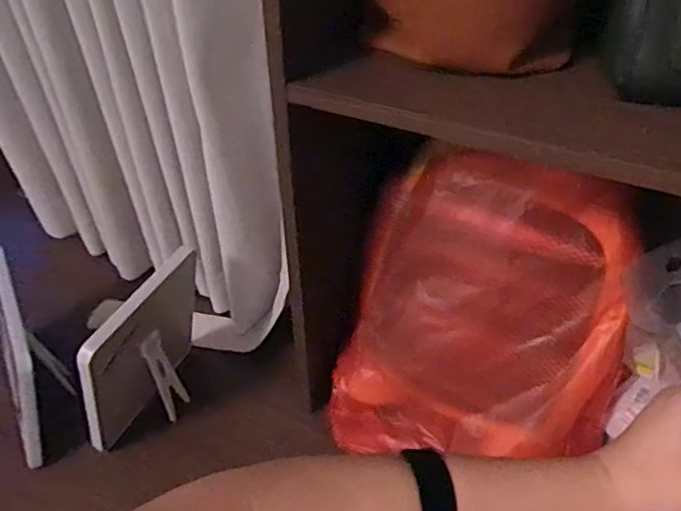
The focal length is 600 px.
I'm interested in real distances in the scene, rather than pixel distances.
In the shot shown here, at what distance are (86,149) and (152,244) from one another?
16.3cm

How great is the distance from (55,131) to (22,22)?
0.550 feet

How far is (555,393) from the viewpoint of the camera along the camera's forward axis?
66.8 cm

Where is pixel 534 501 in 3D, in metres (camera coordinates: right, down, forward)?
(0.114, 0.144, 0.345)

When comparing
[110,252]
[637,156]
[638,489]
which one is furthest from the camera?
[110,252]

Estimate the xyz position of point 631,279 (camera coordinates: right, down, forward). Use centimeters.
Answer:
(31.4, 2.6, 63.5)

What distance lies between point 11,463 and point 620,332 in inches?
29.45

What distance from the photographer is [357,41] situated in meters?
0.517

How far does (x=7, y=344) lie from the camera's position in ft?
2.159

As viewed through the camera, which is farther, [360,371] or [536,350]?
[360,371]

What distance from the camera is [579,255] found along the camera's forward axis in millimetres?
632

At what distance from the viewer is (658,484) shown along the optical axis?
33.8cm

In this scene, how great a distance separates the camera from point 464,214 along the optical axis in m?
0.627

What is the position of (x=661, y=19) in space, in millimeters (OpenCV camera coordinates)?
(252, -185, 459)

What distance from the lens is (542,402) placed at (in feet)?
2.213

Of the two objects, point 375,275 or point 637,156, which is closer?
point 637,156

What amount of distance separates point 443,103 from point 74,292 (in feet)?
2.644

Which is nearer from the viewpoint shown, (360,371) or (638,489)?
(638,489)

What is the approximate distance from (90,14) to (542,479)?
0.686 metres

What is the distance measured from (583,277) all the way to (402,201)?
22.4 centimetres

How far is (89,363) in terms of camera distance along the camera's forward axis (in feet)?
2.078

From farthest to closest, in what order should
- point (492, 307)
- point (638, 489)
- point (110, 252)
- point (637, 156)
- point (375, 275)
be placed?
point (110, 252), point (375, 275), point (492, 307), point (637, 156), point (638, 489)

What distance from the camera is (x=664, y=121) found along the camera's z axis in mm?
572
